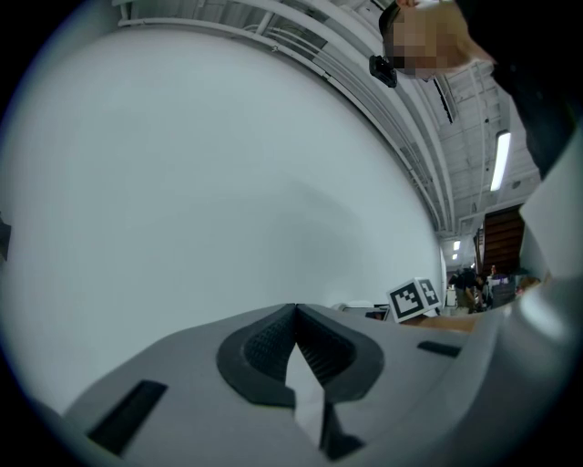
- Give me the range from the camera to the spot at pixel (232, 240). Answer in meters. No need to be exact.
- The range from the camera to the spot at pixel (232, 240) is 0.28 meters.
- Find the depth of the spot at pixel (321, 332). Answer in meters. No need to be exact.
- Looking through the camera, the spot at pixel (321, 332) is about 0.07 meters away.
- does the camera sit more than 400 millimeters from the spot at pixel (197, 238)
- nope
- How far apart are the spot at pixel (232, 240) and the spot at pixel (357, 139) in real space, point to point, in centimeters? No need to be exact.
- The actual distance between the spot at pixel (232, 240) and the spot at pixel (357, 139) is close to 98 centimeters.
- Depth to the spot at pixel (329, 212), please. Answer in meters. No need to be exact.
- From where the picture was taken, the spot at pixel (329, 212) is about 0.45 meters away.
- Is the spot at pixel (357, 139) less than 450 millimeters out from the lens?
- nope
